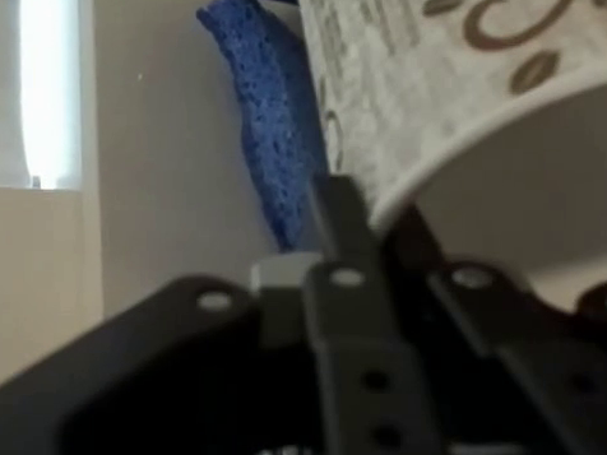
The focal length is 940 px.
**camera to pixel (568, 408) distance pls
Report lengths in mm.**
Looks like 99 millimeters.

**Where along the depth axis is pixel (32, 126), counting from the camera? Report lengths in mm.**
It's about 428 millimeters away.

**Relative to the camera, is pixel (38, 102) nearer than pixel (73, 287)? Write 1 for yes and 0 for no.**
0

**What's the depth of pixel (188, 27) in this frame? Report lengths in mm.**
Maybe 389 millimeters.

**How far does the camera sit from pixel (301, 137)? Report lengths in mm.**
It's roughly 319 millimeters from the lens.

**So how far away from us is pixel (564, 346) in this picture? Report lengths in mm.**
Maybe 111 millimeters.

